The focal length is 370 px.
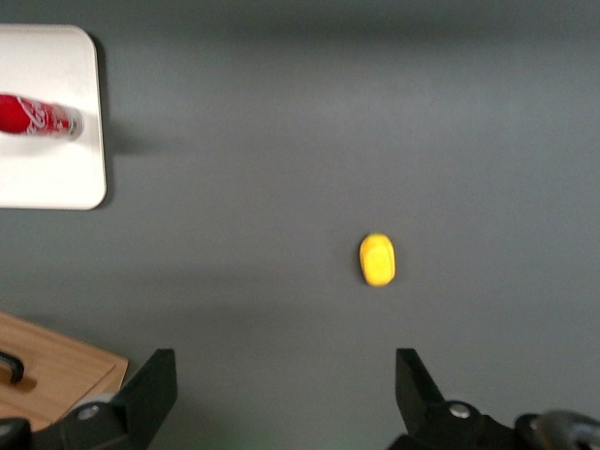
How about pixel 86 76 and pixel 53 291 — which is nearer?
pixel 86 76

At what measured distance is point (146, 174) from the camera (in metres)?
0.581

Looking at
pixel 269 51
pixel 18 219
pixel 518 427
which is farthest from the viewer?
pixel 18 219

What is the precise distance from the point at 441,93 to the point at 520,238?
0.846ft

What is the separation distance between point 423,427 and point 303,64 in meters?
0.540

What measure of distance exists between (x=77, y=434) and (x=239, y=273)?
51.9 cm

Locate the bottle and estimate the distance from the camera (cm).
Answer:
(34, 114), 47.4 cm

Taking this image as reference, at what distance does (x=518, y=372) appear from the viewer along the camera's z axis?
61.9 centimetres

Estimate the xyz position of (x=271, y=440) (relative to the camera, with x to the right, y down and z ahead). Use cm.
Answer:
(-5.0, 38.0, 65.2)

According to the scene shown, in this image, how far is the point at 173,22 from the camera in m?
0.543

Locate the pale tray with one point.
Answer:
[48,179]

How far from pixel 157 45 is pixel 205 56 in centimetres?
7.2

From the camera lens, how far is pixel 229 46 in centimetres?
54.7

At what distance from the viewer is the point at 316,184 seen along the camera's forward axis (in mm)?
576

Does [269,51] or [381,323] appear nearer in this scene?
[269,51]

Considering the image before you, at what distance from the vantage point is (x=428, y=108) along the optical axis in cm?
55.3

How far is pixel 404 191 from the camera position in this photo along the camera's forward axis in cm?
57.5

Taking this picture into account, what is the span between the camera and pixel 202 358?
2.067ft

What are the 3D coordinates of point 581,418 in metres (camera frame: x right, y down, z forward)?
(0.104, 0.071, 0.135)
